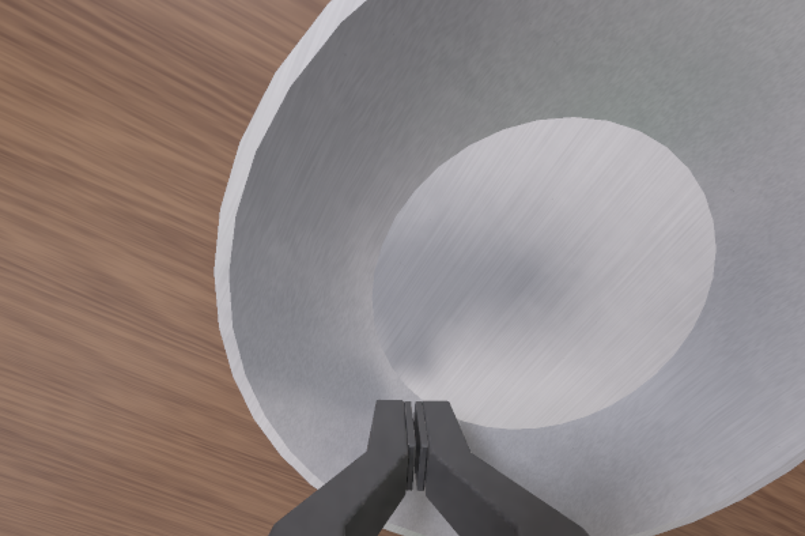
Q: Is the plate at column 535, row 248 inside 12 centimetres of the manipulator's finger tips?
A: yes
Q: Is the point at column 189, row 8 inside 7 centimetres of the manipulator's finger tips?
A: no
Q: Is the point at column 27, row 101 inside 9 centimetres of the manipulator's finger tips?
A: no
